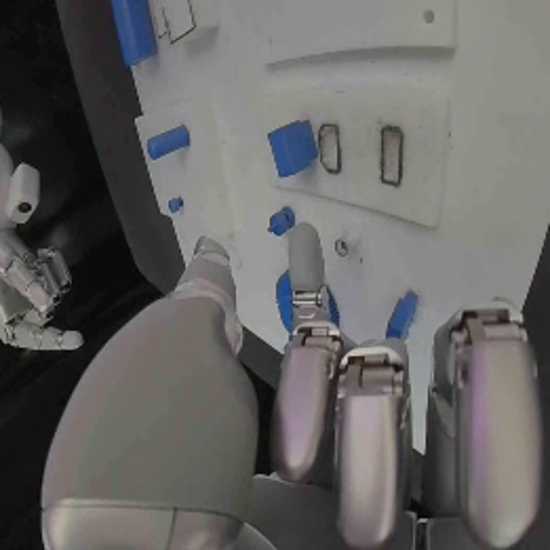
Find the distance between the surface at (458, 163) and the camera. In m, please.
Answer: 0.115
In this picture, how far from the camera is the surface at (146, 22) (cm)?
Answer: 21.2
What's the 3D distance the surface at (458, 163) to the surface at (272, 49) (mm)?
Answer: 112
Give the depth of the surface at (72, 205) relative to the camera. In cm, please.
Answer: 78.5
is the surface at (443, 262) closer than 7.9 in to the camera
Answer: yes
